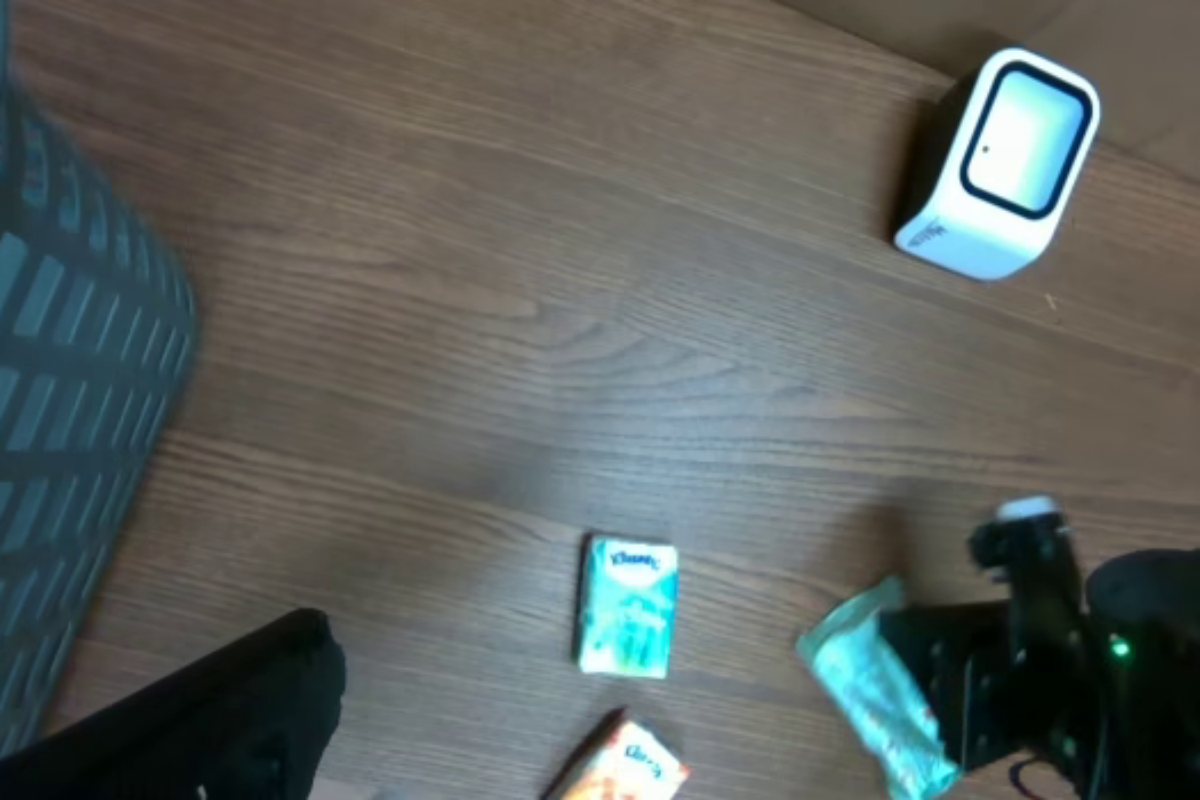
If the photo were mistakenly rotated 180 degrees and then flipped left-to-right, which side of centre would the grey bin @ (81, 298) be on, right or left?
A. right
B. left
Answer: B. left
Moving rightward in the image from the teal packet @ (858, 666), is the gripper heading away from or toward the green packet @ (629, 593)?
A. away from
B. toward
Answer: A. away from
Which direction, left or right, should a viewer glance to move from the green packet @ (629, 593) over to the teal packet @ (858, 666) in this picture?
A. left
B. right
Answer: B. right
